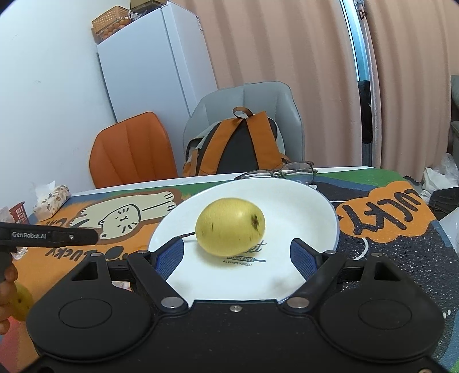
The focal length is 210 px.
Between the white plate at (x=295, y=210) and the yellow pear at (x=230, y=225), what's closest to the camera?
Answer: The yellow pear.
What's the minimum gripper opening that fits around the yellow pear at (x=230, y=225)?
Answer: 70 millimetres.
